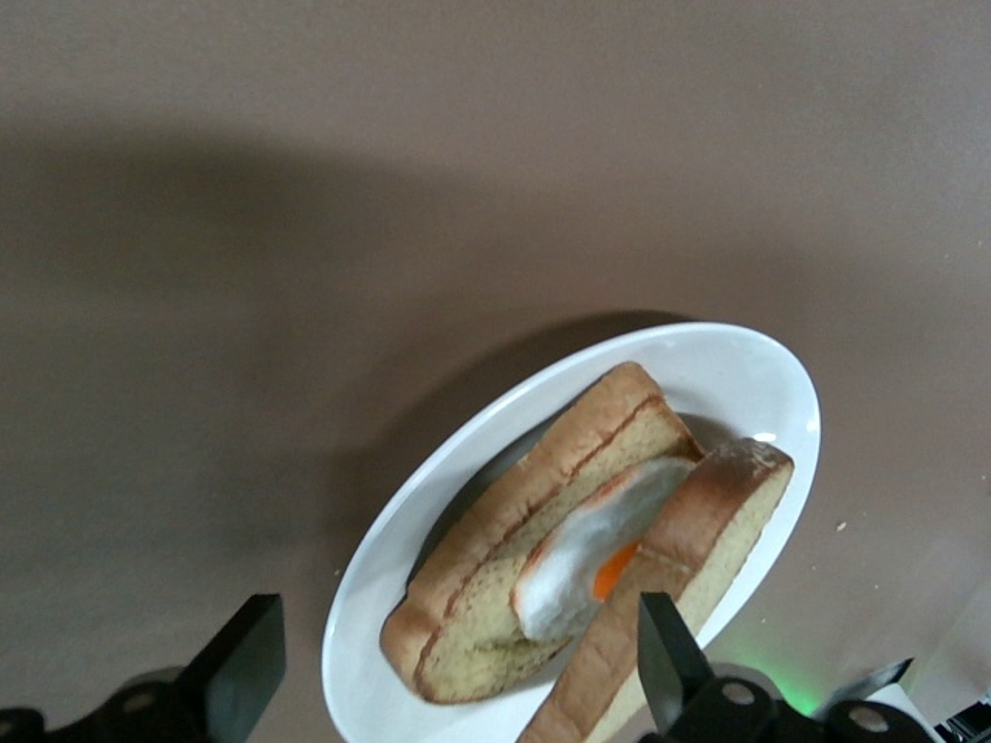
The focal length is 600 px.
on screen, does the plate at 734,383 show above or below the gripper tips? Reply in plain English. The plate at 734,383 appears above the gripper tips in the image.
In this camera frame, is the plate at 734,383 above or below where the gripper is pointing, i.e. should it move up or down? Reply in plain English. Aiming the end effector at the plate at 734,383 requires, in the camera image, a move up.
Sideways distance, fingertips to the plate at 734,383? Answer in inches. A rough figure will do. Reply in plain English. The sideways correction needed to align the end effector with the plate at 734,383 is 4 inches right.
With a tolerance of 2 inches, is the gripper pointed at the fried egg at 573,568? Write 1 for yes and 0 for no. 1
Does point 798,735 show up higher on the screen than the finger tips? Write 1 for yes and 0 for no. 0.
